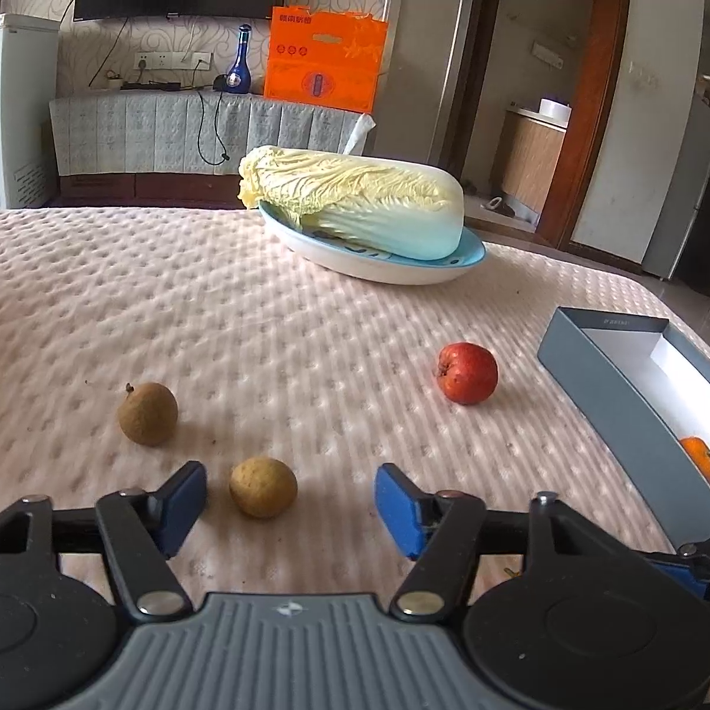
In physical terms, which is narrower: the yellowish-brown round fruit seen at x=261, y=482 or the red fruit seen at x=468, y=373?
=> The yellowish-brown round fruit.
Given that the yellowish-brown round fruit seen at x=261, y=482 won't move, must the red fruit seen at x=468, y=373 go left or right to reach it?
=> Left.
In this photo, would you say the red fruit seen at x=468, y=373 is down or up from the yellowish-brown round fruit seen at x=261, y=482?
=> Up.
